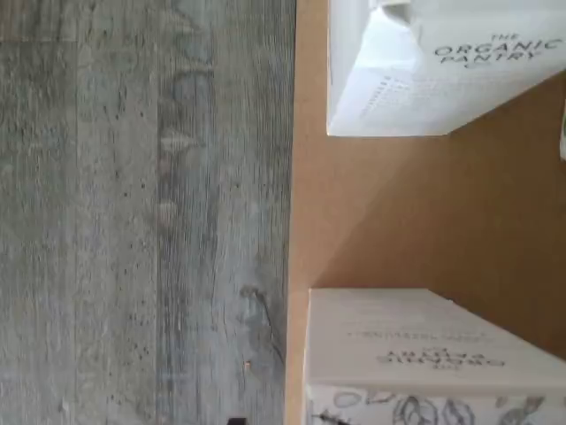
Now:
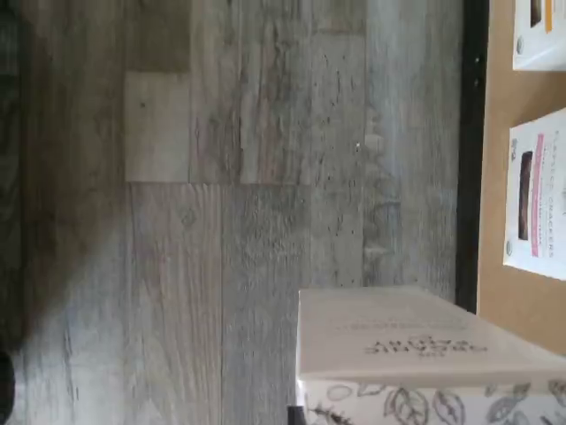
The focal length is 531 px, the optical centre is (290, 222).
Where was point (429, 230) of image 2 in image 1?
[257, 111]
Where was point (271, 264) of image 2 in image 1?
[18, 160]
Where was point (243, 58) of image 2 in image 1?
out of view
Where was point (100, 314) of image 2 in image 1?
out of view
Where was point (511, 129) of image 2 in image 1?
out of view
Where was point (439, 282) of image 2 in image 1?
[271, 189]
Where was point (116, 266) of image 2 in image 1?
out of view
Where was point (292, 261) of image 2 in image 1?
[50, 156]
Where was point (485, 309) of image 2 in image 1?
[303, 207]
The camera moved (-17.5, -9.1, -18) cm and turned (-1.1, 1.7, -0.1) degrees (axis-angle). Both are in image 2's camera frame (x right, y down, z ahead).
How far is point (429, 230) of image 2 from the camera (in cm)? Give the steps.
Same point in image 1: (257, 111)
Lens distortion: small
With the camera's turn undone = (257, 111) rotated by (1.1, -1.7, 0.1) degrees = (241, 100)
Shift in x = 241 - 429 = -188 px
Pixels from centre = 241 - 290 = -49 px
Depth = (focal length × move right - pixels from centre × move ahead) / shift = (531 × (-17.5) - (-49) × (-18)) / (-188) = (-9292.5 - 882) / (-188) = -10174.5 / (-188) = 54.1 cm
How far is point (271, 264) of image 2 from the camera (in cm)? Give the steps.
Same point in image 1: (18, 160)
Lens distortion: small
With the camera's turn undone = (18, 160) rotated by (1.1, -1.7, 0.1) degrees = (-3, 148)
Shift in x = -3 - 271 = -274 px
Pixels from centre = -3 - 290 = -293 px
Depth = (focal length × move right - pixels from centre × move ahead) / shift = (531 × (-17.5) - (-293) × (-18)) / (-274) = (-9292.5 - 5274) / (-274) = -14566.5 / (-274) = 53.2 cm
